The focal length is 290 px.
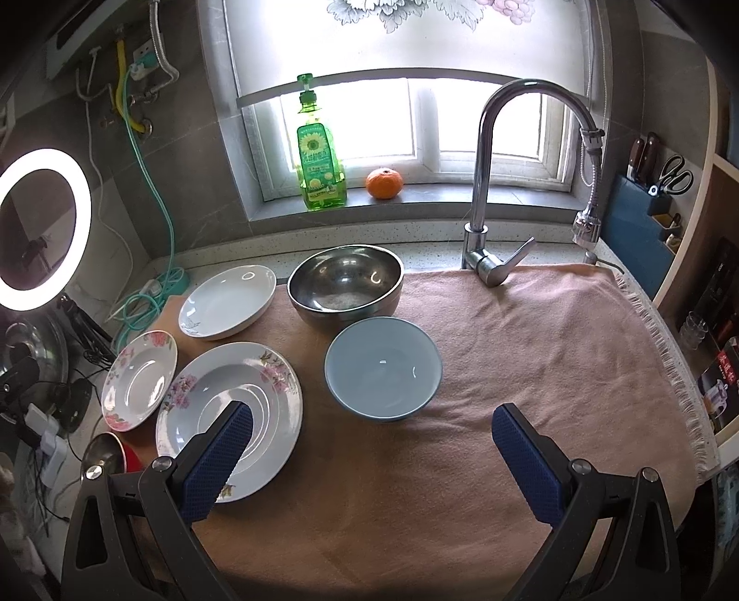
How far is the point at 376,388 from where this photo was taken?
281 millimetres

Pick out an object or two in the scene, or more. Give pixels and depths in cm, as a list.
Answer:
- blue bowl (383,367): 29.4 cm
- big steel bowl (346,286): 38.2 cm
- pink towel (530,351): 32.2 cm
- plain white plate (228,300): 45.2 cm

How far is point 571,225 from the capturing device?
517mm

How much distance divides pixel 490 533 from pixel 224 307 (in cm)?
49.0

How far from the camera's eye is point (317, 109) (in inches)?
15.84

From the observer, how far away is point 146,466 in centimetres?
25.0

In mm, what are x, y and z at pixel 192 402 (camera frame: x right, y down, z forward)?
(-228, 103, 303)

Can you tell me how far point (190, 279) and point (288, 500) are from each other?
581 millimetres

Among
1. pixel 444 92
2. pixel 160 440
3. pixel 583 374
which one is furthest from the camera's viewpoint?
pixel 444 92

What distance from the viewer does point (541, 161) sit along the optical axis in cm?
56.9

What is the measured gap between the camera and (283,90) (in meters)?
0.402

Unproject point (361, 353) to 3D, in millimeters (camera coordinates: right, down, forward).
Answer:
(-10, 33, 293)

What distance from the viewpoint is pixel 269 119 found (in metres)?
0.494

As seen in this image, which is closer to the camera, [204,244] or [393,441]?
[393,441]

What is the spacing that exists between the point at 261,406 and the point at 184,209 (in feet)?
1.711

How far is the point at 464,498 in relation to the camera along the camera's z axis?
0.719 feet

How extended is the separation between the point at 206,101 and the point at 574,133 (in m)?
0.816

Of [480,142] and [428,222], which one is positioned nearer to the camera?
[480,142]
